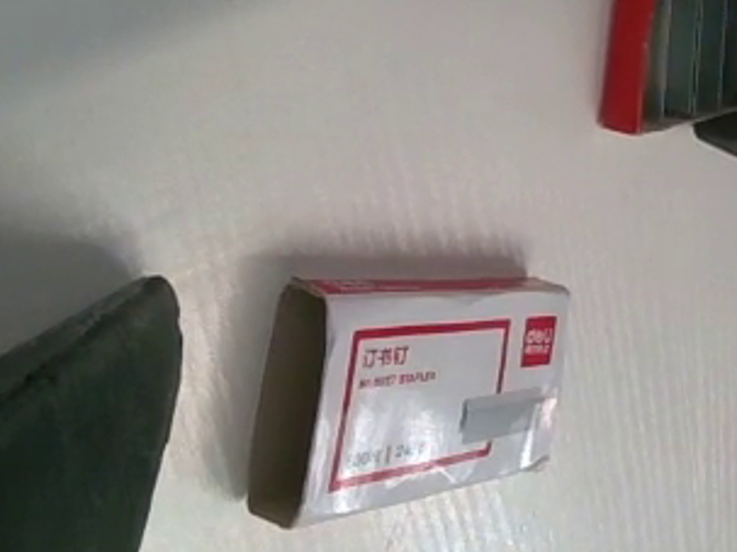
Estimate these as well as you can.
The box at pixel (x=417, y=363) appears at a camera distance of 18.2 centimetres.
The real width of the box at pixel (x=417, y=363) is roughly 4.0 centimetres.
